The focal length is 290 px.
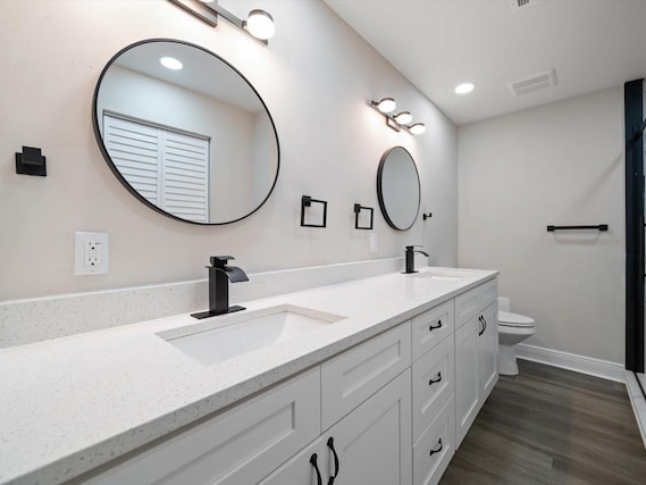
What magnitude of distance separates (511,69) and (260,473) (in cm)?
277

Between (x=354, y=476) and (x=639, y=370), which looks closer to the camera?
(x=354, y=476)

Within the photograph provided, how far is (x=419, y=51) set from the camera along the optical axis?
195 centimetres

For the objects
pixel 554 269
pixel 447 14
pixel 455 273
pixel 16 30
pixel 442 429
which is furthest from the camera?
pixel 554 269

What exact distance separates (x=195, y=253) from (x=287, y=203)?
19.0 inches

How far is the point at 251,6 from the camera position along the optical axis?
4.10 feet

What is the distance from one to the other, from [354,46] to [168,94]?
127cm

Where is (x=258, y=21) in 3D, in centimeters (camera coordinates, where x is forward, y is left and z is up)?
(115, 25, 87)

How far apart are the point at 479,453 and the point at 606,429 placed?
2.83 ft

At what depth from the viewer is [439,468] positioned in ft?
4.07

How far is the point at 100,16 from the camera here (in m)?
0.89

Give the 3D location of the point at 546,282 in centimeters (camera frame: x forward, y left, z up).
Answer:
(257, -208, -37)

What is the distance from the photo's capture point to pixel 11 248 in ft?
2.51

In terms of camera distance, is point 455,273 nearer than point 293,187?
No

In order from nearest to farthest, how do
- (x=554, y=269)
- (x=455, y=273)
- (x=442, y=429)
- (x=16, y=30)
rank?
(x=16, y=30), (x=442, y=429), (x=455, y=273), (x=554, y=269)

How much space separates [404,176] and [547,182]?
4.87 ft

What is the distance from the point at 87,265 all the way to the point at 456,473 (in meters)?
1.76

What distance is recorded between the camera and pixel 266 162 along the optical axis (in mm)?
1284

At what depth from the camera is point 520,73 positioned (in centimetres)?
212

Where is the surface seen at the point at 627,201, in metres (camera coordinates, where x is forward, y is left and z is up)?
(2.19, -2.44, 0.33)

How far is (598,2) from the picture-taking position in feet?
4.85

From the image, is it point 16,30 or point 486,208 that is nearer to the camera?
point 16,30

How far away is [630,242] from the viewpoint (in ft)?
7.12
